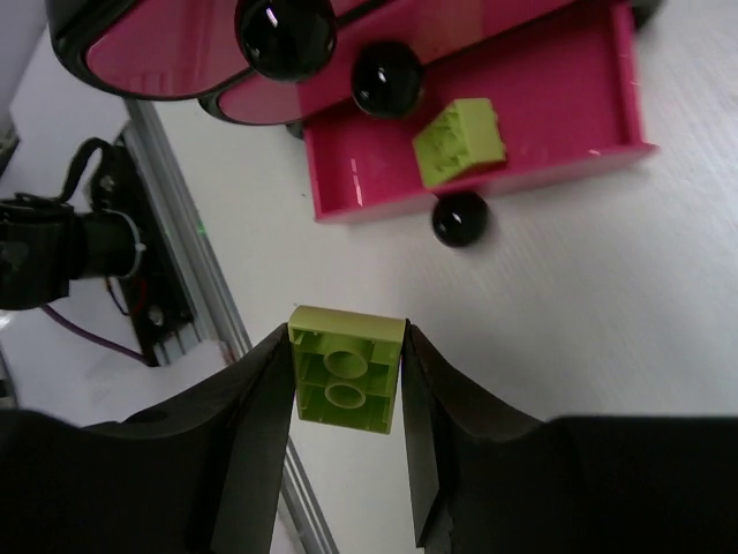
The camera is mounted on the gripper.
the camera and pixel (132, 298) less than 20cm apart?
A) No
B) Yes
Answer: A
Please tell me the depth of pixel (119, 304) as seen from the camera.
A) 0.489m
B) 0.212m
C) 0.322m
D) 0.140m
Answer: A
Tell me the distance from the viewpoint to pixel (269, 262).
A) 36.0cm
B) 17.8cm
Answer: A
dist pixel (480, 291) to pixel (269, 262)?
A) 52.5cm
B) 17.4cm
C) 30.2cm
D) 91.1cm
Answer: B
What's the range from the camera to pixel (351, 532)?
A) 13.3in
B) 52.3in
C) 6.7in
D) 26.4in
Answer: A
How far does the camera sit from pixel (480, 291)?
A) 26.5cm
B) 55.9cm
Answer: A
